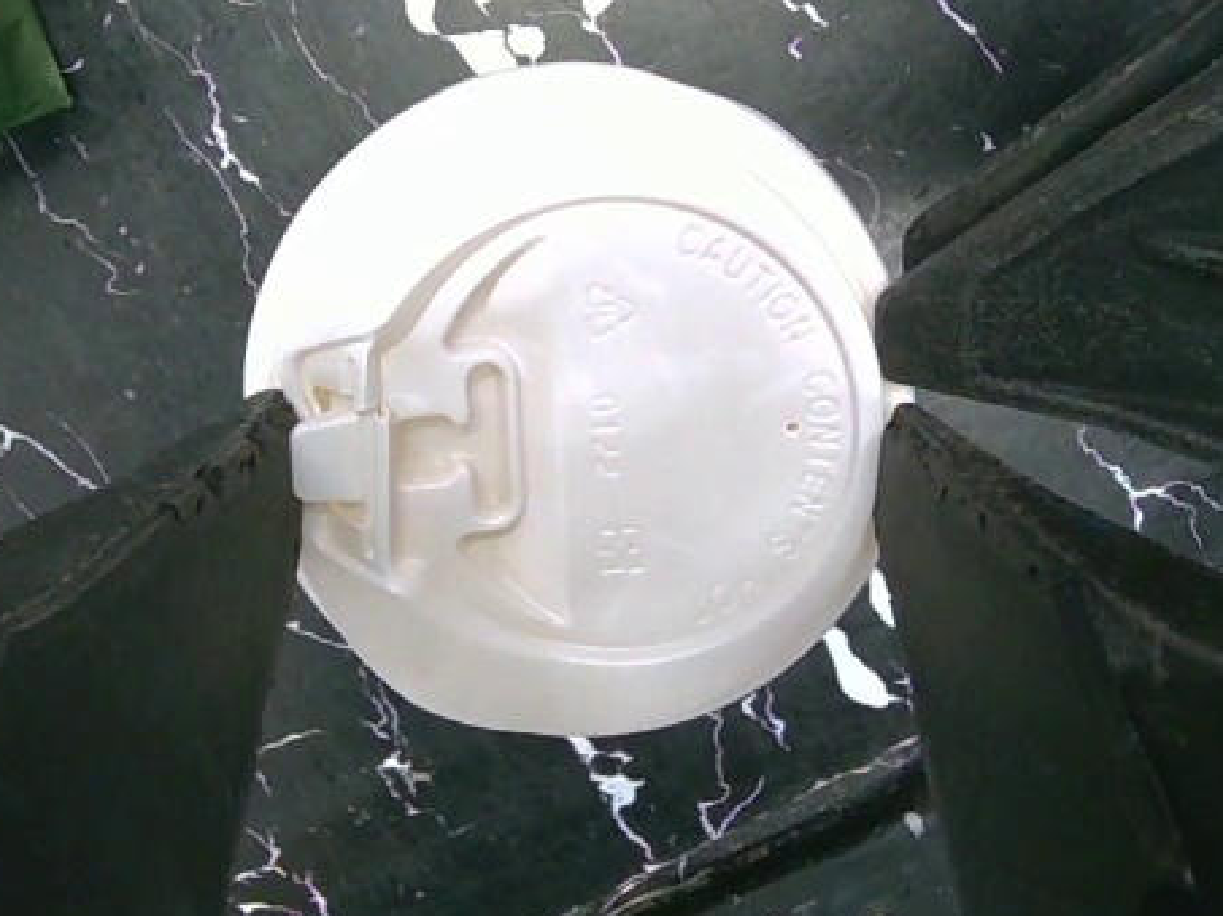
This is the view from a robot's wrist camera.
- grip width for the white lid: 7.3 cm
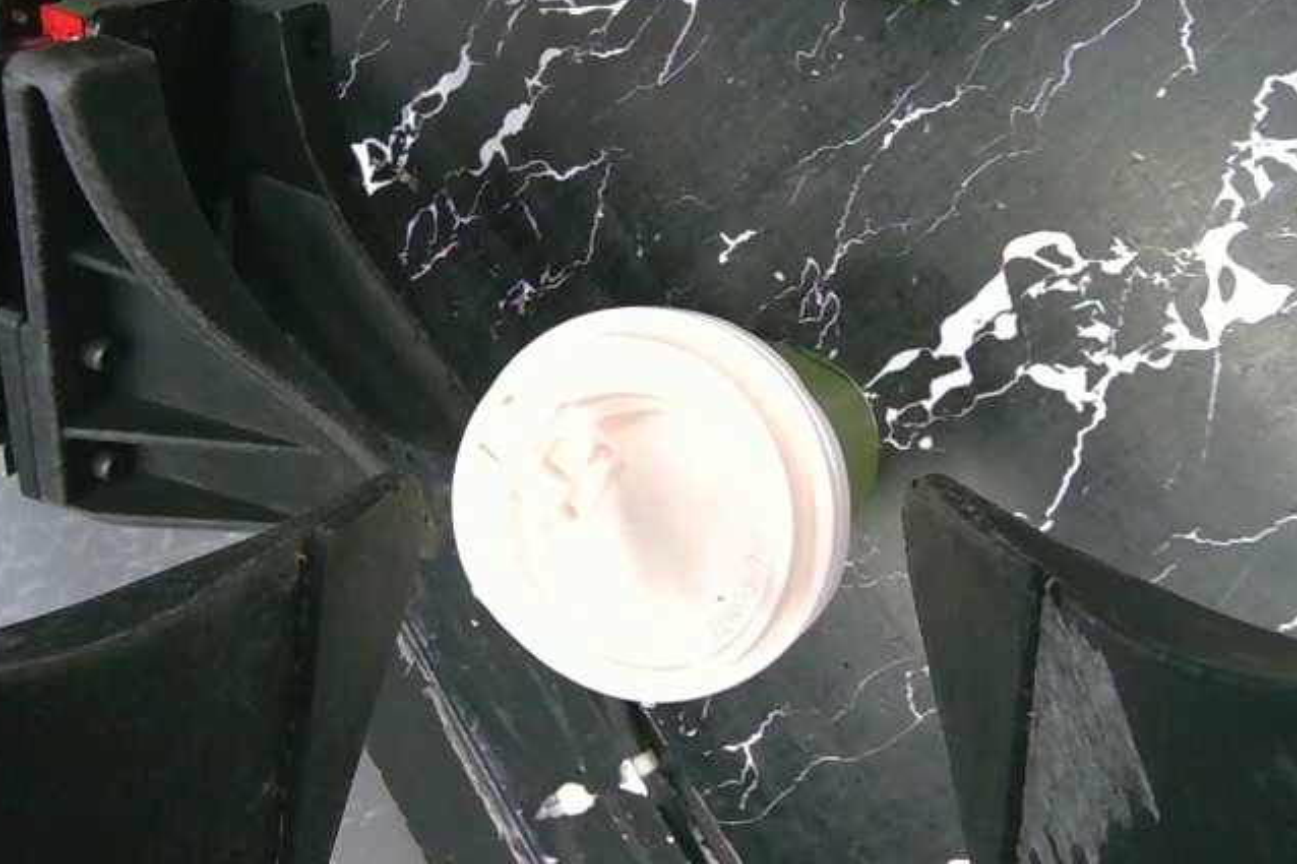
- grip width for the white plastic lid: 8.5 cm
